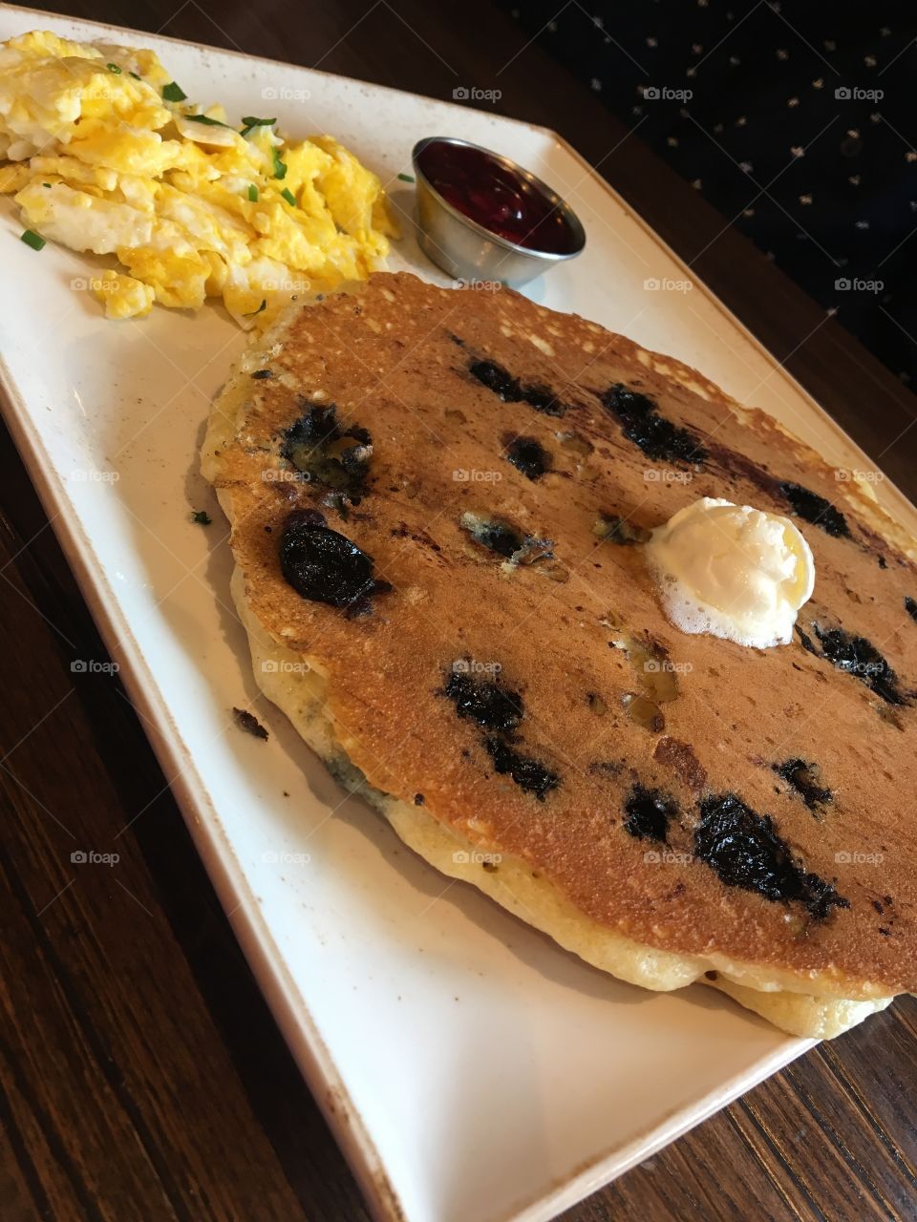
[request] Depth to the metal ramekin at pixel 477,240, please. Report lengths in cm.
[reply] about 36.2 cm
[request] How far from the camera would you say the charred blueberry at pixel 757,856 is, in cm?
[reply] about 25.3 cm
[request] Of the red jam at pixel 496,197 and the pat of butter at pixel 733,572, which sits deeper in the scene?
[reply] the red jam
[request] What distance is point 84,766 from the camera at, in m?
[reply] about 0.238 m
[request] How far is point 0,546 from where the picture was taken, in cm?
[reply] about 25.9 cm
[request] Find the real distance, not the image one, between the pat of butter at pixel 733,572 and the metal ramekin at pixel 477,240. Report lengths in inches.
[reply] about 6.0 in
